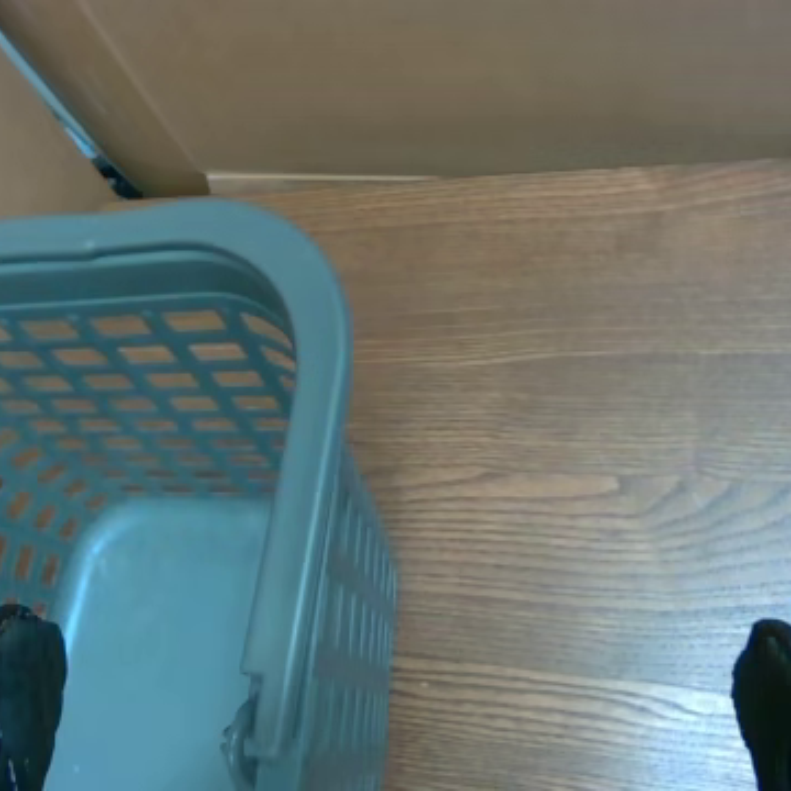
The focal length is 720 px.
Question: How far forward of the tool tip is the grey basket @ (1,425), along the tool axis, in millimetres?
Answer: 280 mm

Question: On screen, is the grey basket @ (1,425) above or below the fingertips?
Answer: above

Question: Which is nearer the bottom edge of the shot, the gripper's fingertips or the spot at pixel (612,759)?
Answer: the spot at pixel (612,759)

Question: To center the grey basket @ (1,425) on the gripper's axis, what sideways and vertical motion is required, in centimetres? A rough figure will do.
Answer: 22 cm to the left and 12 cm down

